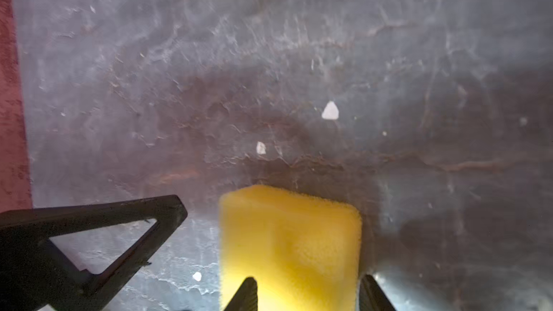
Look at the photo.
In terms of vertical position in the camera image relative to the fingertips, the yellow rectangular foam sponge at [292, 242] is further up.
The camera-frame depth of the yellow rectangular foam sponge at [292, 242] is 10 centimetres.
